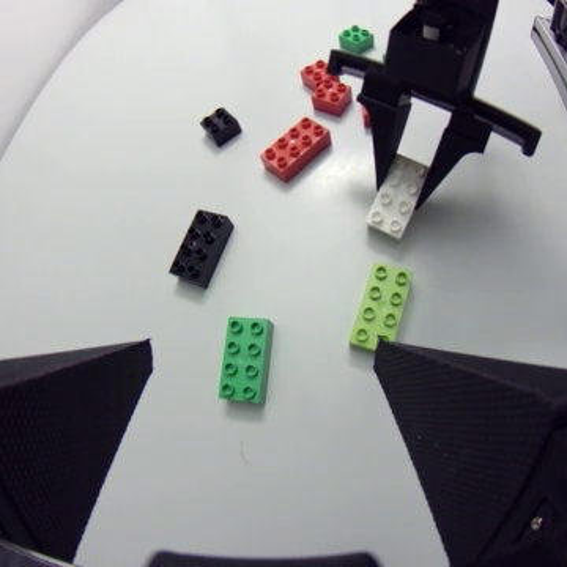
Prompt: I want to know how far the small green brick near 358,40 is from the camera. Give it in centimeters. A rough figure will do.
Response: That's 36 centimeters.

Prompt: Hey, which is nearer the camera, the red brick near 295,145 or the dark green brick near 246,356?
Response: It looks like the dark green brick is nearer.

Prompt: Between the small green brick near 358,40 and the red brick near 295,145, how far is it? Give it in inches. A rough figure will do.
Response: Best guess: 7 inches.

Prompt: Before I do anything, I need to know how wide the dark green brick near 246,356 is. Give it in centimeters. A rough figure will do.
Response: 3 centimeters or so.

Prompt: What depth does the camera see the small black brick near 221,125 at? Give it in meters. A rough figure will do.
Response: It's roughly 0.35 meters from the lens.

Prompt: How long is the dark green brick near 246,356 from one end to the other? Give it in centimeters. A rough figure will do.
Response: Somewhere around 6 centimeters.

